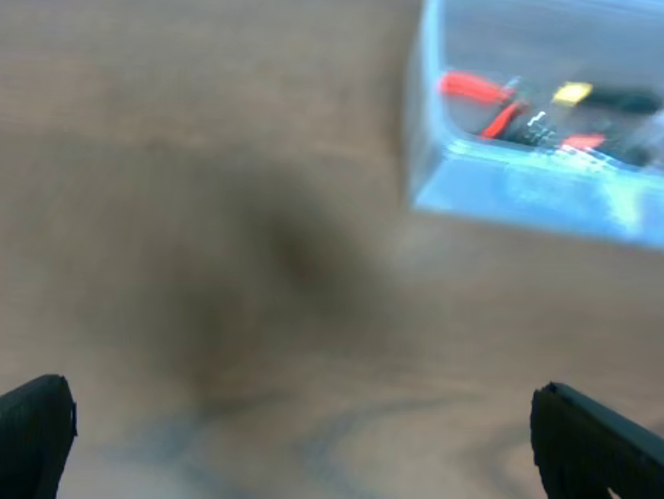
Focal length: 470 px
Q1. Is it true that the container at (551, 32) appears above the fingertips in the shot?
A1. Yes.

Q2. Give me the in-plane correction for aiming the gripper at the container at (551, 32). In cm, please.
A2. 21.1 centimeters right and 5.5 centimeters up should do it.

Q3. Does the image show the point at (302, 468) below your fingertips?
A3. Yes.

